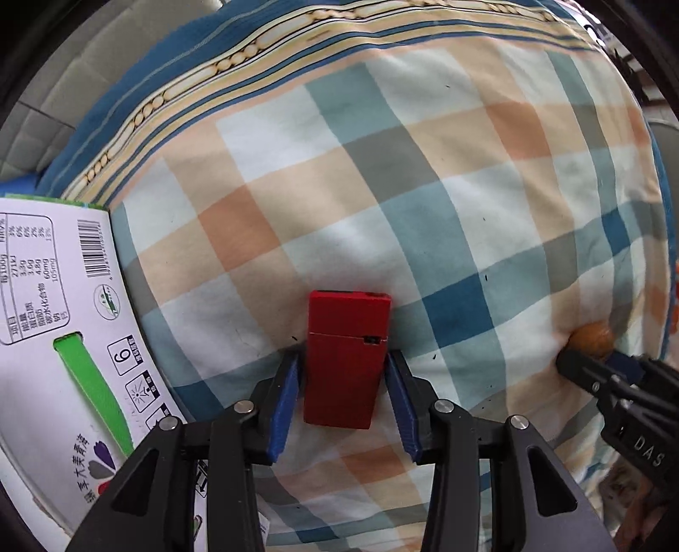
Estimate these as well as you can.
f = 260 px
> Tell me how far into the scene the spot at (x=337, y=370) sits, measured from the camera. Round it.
Close to 0.10 meters.
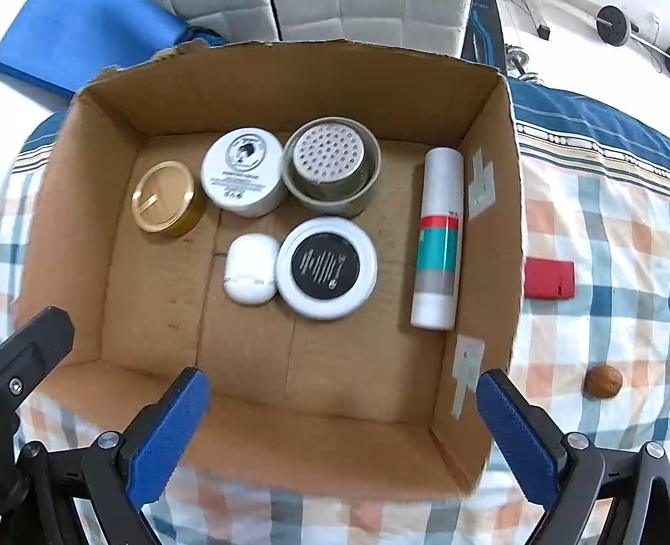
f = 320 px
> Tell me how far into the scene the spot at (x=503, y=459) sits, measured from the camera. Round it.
Close to 0.22 meters.
